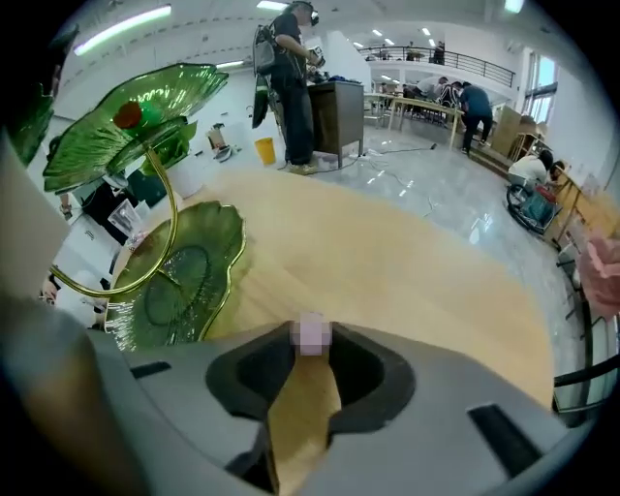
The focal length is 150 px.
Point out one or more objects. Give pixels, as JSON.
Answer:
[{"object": "trays", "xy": [174, 275]}]

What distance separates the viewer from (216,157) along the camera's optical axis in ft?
7.506

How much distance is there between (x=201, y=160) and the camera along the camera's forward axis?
3.062m

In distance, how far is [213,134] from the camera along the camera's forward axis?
11.580 ft

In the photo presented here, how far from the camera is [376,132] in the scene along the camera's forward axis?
2318 mm

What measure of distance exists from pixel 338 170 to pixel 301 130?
0.494 m

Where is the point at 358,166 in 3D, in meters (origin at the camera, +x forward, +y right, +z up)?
(1.311, 0.475, 0.834)

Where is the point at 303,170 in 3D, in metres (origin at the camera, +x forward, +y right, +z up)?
(1.276, -0.072, 0.748)

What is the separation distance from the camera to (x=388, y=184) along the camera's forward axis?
1.065m

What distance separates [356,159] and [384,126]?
8.699 ft

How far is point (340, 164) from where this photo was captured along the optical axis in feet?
4.222

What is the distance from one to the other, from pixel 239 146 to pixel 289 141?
99.01 inches

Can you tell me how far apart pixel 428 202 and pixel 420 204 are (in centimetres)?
8.8

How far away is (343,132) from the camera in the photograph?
42.13 inches

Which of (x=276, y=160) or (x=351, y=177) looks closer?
(x=351, y=177)

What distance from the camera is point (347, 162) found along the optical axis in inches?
54.04

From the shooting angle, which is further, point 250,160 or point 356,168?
point 250,160
